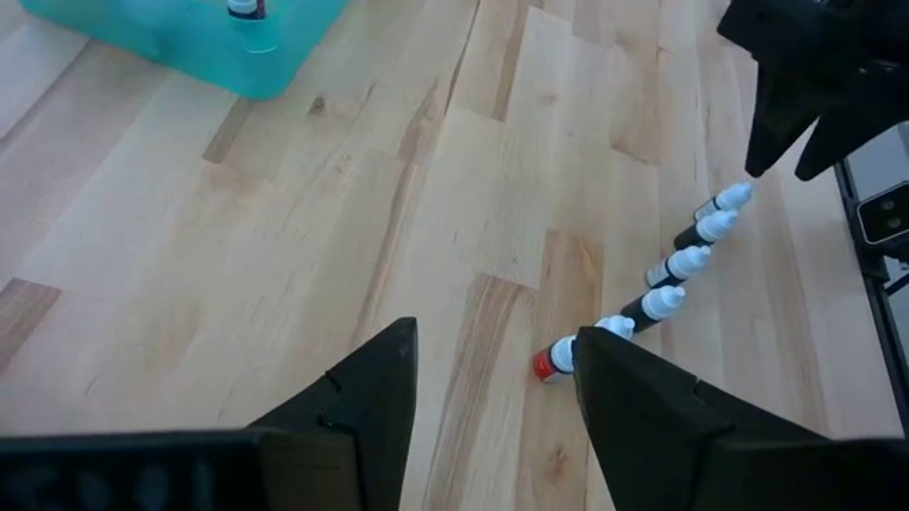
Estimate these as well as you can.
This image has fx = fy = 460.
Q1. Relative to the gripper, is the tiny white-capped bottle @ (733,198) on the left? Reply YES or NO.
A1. NO.

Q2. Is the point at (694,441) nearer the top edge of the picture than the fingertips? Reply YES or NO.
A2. NO.

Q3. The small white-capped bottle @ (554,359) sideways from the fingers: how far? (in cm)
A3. Probably 4.1 cm to the right.

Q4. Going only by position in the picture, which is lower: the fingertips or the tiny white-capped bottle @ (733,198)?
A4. The fingertips are lower in the picture.

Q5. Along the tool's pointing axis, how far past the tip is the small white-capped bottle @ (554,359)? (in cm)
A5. 11.5 cm forward.

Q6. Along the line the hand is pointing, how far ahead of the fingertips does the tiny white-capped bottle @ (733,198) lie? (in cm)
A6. I'd say 22.3 cm.

